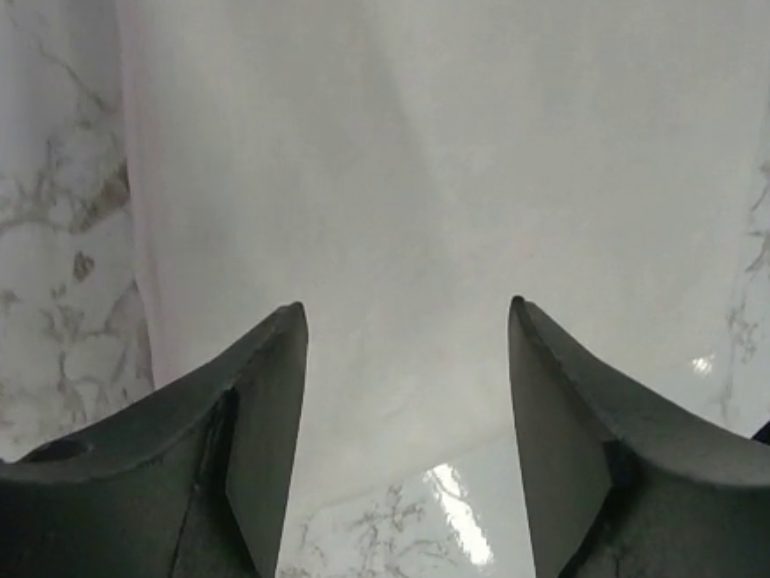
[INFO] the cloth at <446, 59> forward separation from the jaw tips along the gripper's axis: 10 centimeters.
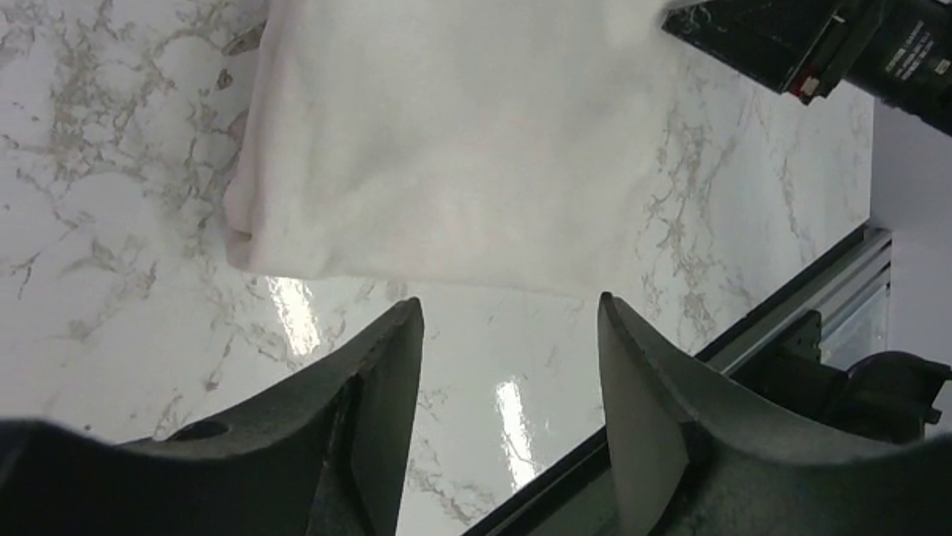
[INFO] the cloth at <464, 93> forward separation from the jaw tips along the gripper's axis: 15 centimeters.
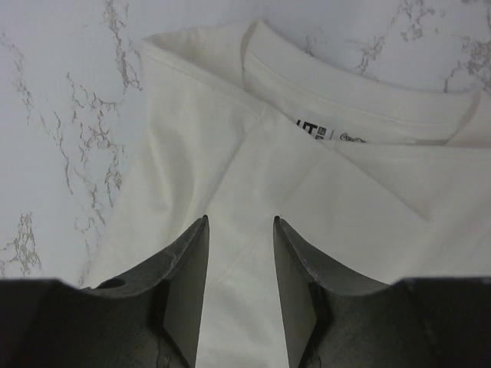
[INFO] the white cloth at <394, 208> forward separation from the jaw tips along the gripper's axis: 3 centimeters.
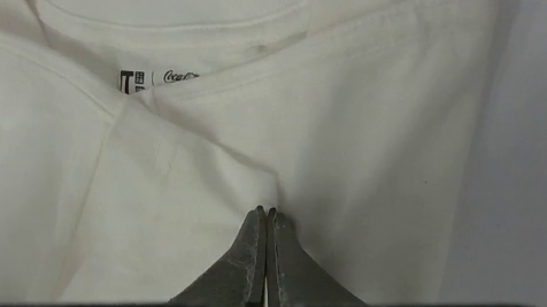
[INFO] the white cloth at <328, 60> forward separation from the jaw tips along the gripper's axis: 3 centimeters.
